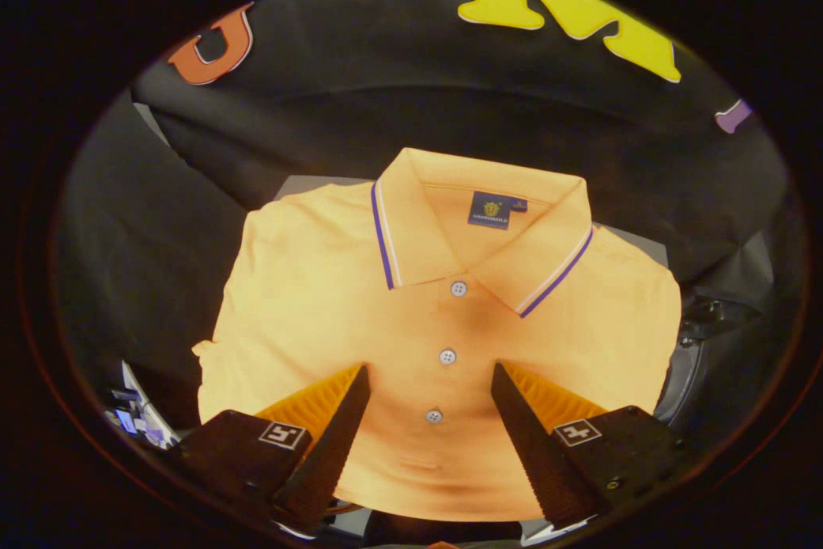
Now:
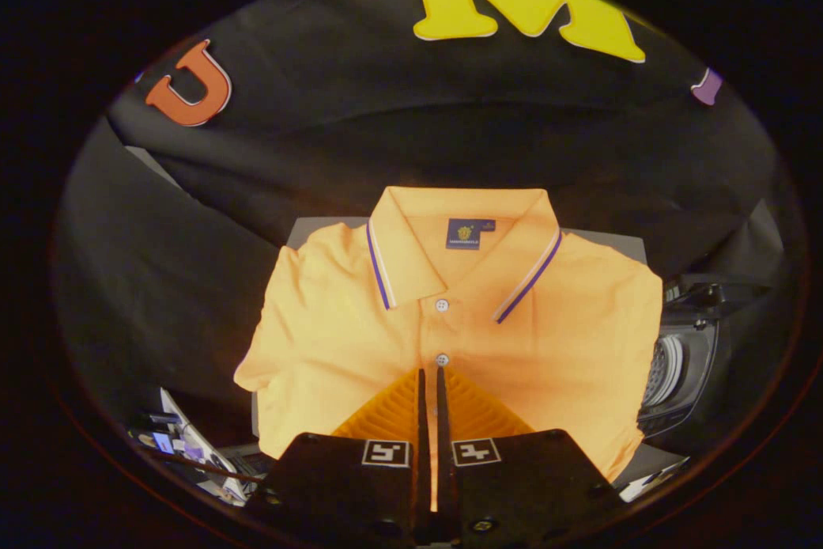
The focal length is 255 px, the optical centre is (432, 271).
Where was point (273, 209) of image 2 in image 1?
[260, 178]
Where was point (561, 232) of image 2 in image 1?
[593, 226]
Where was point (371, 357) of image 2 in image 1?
[361, 349]
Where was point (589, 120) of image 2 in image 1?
[606, 128]
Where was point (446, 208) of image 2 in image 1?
[472, 179]
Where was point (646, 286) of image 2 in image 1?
[669, 292]
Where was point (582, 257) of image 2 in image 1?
[612, 254]
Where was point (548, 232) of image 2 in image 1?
[582, 222]
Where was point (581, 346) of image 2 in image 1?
[606, 349]
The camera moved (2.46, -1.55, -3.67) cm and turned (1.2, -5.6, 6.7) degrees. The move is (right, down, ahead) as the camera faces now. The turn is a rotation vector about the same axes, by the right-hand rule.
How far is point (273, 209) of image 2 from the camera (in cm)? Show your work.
Same point in image 1: (260, 178)
Lens distortion: too large to triangulate
Depth ≈ 66.5 cm
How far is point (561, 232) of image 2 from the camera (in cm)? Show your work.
Same point in image 1: (593, 226)
Lens distortion: too large to triangulate
Depth ≈ 19.0 cm
